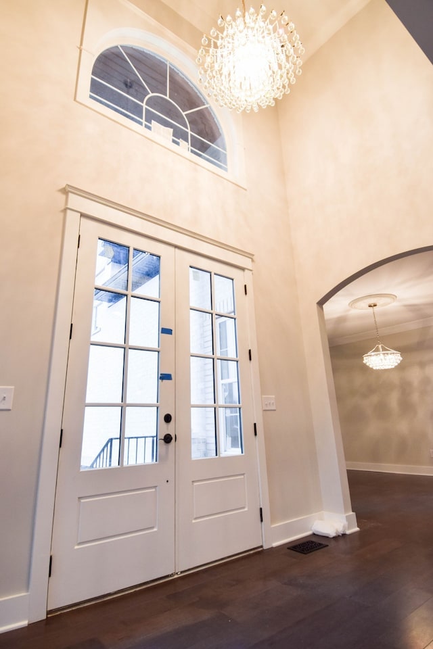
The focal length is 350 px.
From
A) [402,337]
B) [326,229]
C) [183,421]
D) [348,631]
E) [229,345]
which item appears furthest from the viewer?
[402,337]

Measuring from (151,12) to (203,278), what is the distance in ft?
9.86

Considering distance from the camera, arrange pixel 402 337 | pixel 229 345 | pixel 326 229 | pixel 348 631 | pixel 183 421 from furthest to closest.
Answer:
pixel 402 337, pixel 326 229, pixel 229 345, pixel 183 421, pixel 348 631

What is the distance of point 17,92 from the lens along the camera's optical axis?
2.51m

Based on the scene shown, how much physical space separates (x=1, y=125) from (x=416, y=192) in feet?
11.0

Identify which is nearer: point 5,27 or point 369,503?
point 5,27

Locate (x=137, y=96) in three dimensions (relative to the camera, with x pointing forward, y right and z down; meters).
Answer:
(3.46, -0.78, -2.27)

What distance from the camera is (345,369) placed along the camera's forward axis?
27.1ft

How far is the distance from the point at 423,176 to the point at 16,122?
10.9 ft

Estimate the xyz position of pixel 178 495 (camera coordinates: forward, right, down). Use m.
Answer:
(2.55, -0.28, 1.26)

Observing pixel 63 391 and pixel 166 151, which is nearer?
pixel 63 391

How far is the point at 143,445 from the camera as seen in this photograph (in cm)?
249

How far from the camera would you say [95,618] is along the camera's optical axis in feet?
6.15

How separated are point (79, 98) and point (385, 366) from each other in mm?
5938

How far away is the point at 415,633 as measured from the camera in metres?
1.60

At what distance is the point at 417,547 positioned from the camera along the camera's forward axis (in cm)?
276

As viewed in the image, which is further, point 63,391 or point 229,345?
point 229,345

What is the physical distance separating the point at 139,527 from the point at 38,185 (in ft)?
8.02

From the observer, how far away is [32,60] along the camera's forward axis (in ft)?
8.73

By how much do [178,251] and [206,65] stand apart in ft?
5.43

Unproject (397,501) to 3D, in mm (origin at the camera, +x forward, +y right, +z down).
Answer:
(4469, 2325, 2281)

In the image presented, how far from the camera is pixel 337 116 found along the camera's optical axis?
3.98 metres

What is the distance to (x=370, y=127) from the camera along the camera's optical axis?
3590mm
